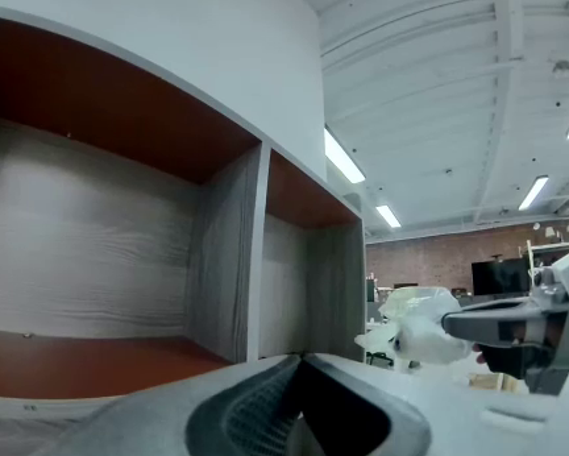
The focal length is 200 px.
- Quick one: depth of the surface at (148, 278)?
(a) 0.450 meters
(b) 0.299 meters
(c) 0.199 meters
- c
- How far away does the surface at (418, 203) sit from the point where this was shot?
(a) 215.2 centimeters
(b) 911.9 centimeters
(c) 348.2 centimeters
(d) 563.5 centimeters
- c
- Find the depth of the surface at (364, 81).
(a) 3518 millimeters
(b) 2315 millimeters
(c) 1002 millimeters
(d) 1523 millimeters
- d
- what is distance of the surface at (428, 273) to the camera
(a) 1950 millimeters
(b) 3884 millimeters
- b
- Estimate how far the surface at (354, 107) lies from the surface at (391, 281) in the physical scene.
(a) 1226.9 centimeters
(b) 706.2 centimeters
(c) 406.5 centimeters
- c
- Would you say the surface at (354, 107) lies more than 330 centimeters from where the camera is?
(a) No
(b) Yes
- a
